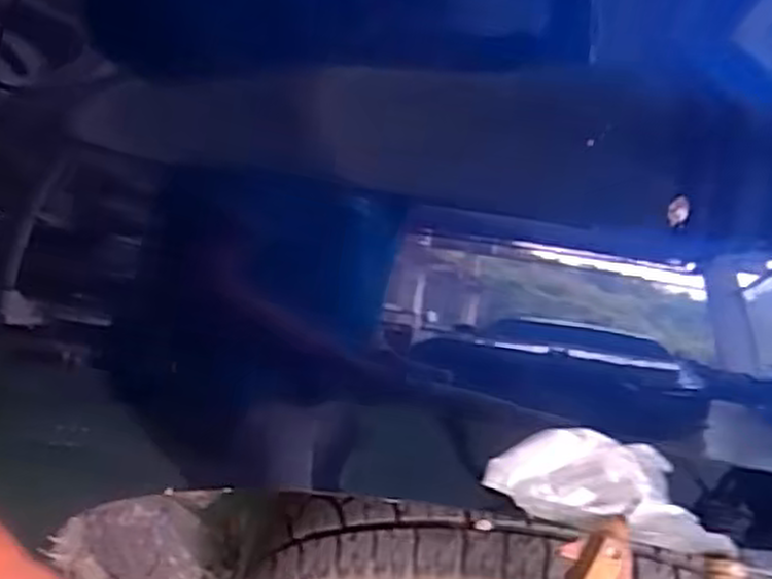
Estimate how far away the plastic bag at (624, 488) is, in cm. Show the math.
Opposite edges: (481, 483), (735, 544)
Real size ~ 13.9 cm
Size in the image = sqrt((735 - 481)**2 + (544 - 483)**2) = 261 px
Focal length ~ 810 px
Depth = focal length * real size / size in the image = 810 * 13.9 / 261 = 43.1 cm
